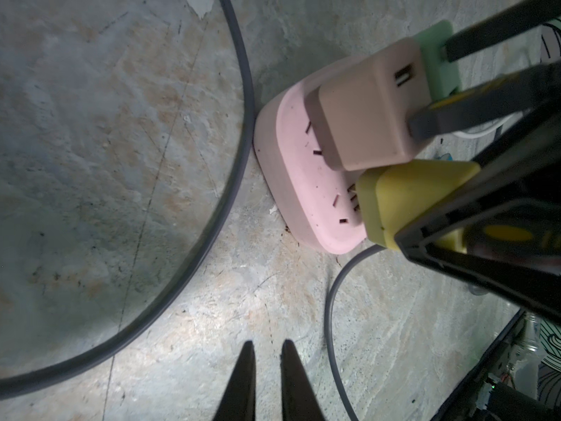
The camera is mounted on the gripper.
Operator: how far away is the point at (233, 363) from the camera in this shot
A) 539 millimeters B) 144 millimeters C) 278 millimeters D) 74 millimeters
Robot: B
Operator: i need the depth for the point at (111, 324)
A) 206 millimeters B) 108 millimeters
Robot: B
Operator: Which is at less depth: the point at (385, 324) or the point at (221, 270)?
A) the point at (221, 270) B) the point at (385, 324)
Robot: A
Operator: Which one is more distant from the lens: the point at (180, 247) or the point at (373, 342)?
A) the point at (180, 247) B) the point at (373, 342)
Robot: B
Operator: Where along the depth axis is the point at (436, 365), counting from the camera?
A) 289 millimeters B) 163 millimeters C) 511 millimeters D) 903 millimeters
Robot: A
